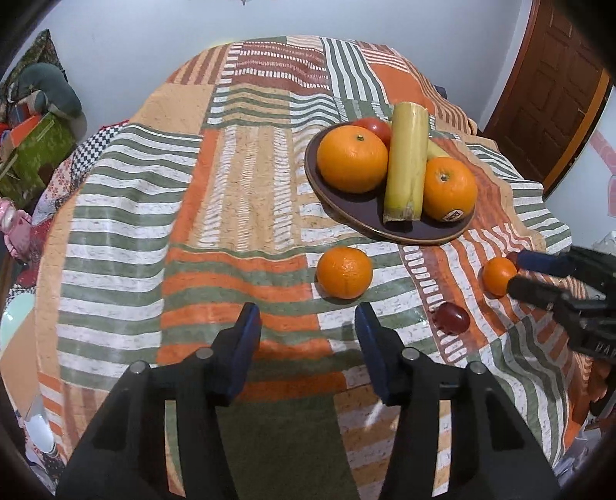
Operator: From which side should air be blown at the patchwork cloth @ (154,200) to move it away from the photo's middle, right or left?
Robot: Right
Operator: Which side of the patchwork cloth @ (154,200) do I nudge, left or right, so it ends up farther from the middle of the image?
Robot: Right
